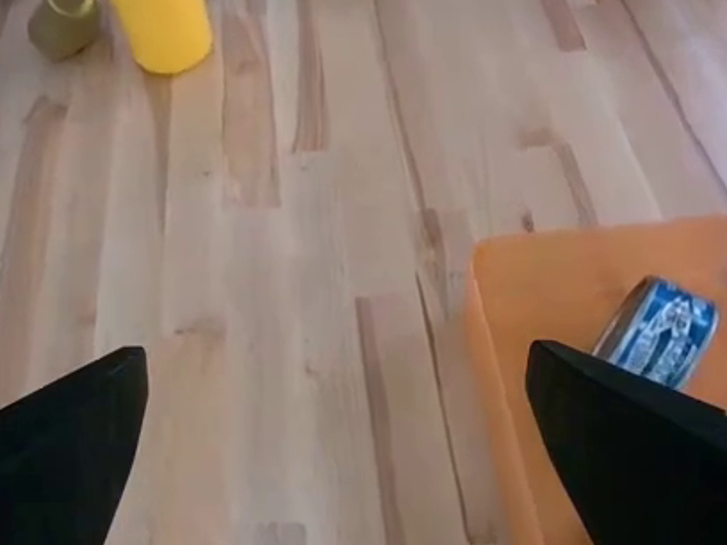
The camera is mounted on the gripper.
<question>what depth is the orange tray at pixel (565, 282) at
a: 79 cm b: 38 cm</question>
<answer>b</answer>
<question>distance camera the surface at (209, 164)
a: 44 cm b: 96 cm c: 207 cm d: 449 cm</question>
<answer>a</answer>
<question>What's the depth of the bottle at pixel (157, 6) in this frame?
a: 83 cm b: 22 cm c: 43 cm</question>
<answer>c</answer>
